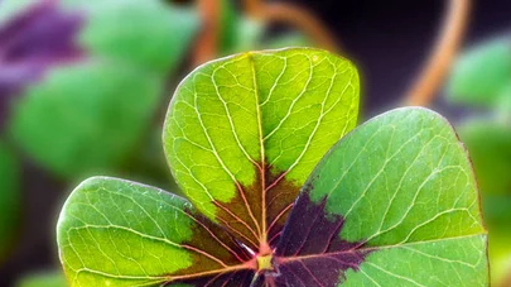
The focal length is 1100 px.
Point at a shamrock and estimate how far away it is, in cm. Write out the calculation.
Pixel: (285, 264)
Opposite edges: (58, 242), (486, 283)
Size in pixels = √((486 − 58)² + (283 − 242)²) = 430 px
Actual size ≈ 6.5 cm
Depth = focal length × actual size / size in pixels = 1100 × 6.5 / 430 = 16.6 cm
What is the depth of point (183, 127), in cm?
16.2
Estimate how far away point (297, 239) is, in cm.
17.5
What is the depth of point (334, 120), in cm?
16.7
